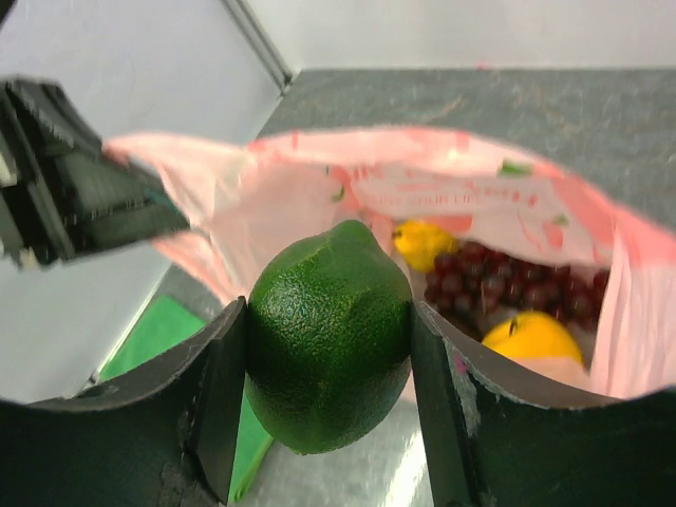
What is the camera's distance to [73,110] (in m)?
0.246

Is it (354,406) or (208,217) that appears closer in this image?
(354,406)

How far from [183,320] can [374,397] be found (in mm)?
512

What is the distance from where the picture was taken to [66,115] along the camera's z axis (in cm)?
23.3

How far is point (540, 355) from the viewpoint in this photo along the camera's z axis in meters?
0.309

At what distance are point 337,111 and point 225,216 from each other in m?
0.509

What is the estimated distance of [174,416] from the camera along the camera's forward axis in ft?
0.241

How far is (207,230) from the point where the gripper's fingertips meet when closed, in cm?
10.0

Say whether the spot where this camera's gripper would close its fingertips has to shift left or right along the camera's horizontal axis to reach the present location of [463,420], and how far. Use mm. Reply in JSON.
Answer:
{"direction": "right", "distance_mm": 28}

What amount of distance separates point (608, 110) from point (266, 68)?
595mm

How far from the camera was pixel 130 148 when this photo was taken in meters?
0.229

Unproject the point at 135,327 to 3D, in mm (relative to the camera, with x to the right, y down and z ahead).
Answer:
(-302, 111, 619)

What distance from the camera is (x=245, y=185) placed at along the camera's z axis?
226mm

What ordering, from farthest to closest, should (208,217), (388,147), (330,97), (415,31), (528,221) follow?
1. (330,97)
2. (415,31)
3. (528,221)
4. (388,147)
5. (208,217)

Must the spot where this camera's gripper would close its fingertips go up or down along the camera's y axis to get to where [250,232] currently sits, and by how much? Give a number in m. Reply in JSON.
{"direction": "up", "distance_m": 0.033}

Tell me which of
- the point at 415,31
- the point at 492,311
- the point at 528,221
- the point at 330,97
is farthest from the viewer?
the point at 330,97

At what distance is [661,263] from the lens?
0.188 meters

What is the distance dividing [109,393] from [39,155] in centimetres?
20.3

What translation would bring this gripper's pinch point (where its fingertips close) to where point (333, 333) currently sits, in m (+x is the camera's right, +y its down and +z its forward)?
(0.001, 0.003, -0.026)

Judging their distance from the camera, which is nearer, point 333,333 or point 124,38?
point 333,333

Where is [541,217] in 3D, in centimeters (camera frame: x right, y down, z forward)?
(14.2, -2.6, 28.4)

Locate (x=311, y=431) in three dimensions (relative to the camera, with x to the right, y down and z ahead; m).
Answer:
(-0.008, 0.055, 0.129)

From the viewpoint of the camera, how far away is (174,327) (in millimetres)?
584

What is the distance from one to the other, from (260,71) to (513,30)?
0.472m

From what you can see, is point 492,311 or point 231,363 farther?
point 492,311

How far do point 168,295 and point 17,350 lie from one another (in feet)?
0.742

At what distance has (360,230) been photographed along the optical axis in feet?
0.520
